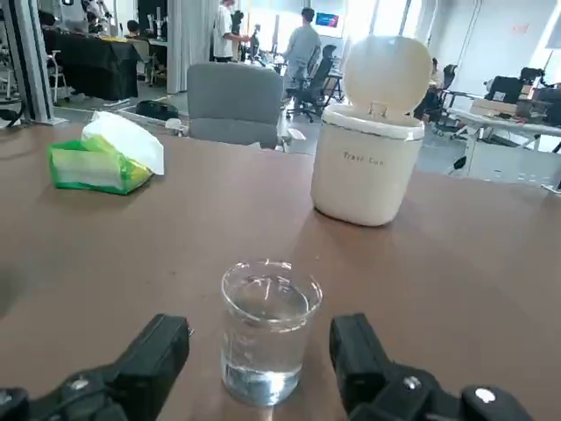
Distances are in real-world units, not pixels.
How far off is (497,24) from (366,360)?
6.358 metres

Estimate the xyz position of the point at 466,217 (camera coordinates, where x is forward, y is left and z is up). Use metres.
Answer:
(0.534, -0.291, -0.006)

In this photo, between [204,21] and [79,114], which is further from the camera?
[204,21]

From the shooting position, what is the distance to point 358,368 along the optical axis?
102mm

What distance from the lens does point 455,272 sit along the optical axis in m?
0.379

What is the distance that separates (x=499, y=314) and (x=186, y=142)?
2.009 ft

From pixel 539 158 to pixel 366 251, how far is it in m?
2.538

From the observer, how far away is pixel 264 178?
570mm

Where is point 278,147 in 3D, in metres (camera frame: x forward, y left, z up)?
(1.670, 0.024, 0.326)

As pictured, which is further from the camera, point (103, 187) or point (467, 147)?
point (467, 147)

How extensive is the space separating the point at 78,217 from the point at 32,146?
296 millimetres

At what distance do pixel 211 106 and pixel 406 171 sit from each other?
1.331m

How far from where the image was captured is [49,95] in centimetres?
70.1

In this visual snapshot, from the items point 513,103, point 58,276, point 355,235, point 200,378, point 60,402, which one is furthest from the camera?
point 513,103

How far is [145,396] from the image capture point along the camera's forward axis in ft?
0.318

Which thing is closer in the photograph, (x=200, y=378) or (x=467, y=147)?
(x=200, y=378)

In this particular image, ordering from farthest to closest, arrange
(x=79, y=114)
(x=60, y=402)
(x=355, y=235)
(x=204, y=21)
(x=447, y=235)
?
(x=204, y=21) > (x=79, y=114) > (x=447, y=235) > (x=355, y=235) > (x=60, y=402)

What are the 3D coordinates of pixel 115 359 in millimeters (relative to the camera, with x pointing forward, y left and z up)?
(223, 111, -96)

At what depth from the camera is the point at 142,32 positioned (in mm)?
5397

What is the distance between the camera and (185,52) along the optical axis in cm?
553.7

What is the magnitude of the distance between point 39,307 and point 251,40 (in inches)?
213.66

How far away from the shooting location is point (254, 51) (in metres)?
5.043

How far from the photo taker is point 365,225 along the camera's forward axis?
1.498ft
